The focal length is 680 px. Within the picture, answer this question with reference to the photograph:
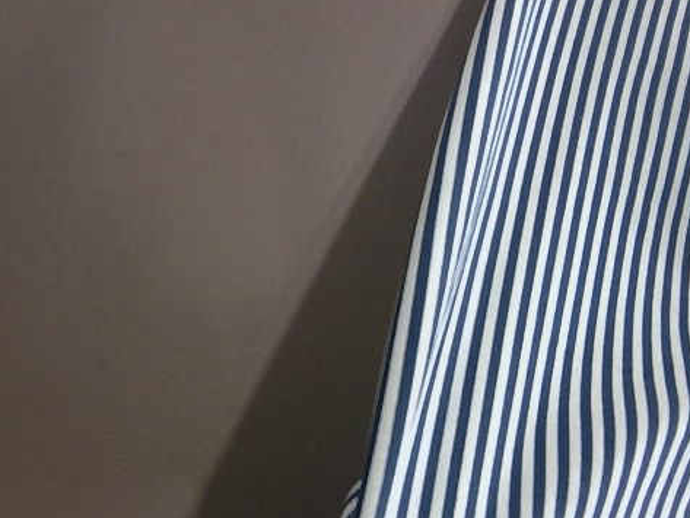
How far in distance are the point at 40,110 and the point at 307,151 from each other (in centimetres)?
8.6

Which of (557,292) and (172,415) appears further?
(557,292)

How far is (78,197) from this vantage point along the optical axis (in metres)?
0.209

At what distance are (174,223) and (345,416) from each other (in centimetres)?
8.2

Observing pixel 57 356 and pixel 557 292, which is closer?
pixel 57 356

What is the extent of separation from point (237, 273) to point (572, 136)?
0.125m

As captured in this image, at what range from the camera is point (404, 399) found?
19.4cm

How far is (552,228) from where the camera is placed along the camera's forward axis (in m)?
0.234

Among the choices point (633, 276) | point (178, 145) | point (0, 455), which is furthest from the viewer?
point (633, 276)

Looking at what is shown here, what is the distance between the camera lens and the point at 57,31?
0.216 metres

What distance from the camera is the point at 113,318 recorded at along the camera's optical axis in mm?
206

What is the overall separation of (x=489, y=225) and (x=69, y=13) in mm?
155

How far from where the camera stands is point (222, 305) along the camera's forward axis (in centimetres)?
21.3

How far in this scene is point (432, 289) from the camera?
0.685 ft

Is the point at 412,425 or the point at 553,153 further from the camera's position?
the point at 553,153

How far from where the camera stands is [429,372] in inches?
8.44

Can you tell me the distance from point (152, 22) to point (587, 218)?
0.160 m

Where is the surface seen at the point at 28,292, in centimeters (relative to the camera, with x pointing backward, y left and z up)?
(-20.3, 9.7, -1.0)

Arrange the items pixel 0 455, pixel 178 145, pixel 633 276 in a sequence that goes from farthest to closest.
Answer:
1. pixel 633 276
2. pixel 178 145
3. pixel 0 455

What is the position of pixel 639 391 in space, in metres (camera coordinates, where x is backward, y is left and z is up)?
(-0.228, -0.096, -0.044)

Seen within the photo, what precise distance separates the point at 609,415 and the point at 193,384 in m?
0.134

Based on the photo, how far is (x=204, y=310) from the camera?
0.695ft

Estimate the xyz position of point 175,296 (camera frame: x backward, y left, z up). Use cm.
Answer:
(-21.1, 5.3, -1.2)
